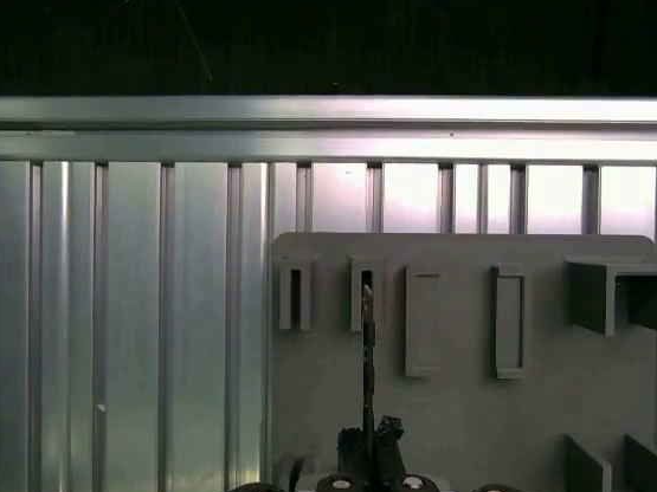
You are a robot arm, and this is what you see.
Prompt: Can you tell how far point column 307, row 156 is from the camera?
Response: 264 millimeters

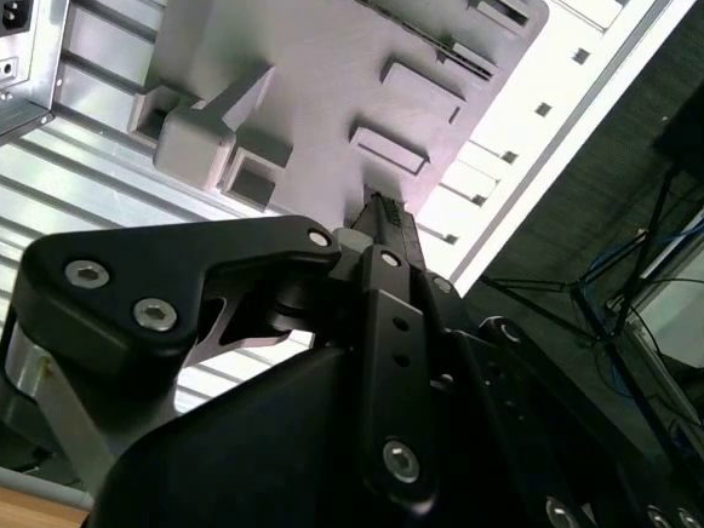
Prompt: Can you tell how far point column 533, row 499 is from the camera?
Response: 69 millimeters

